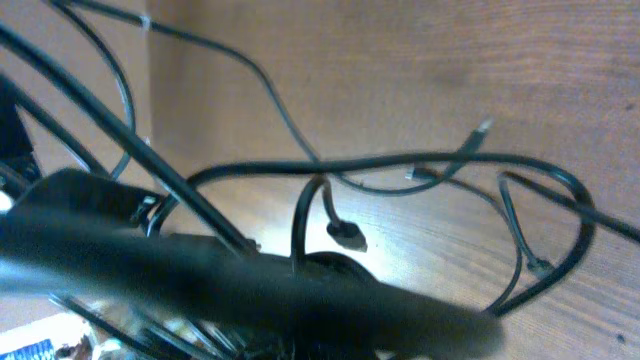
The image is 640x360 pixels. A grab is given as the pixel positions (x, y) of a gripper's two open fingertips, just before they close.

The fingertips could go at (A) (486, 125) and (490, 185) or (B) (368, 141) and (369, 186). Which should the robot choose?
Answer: B

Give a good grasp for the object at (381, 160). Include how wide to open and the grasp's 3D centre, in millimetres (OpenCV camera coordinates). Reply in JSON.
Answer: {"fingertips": [[392, 140], [400, 182]], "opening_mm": 42, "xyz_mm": [78, -18, 320]}

